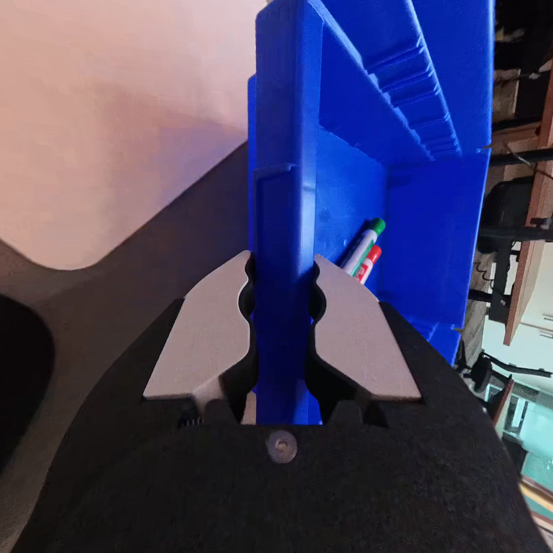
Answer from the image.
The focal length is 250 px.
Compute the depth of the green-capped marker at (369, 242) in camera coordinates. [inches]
The green-capped marker at (369, 242) sits about 9.7 inches away.
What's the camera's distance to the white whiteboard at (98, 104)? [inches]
Roughly 5.4 inches from the viewpoint.
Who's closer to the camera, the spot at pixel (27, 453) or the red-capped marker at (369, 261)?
The spot at pixel (27, 453) is the nearer one.
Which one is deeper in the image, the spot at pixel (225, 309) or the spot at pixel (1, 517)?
That would be the spot at pixel (1, 517).
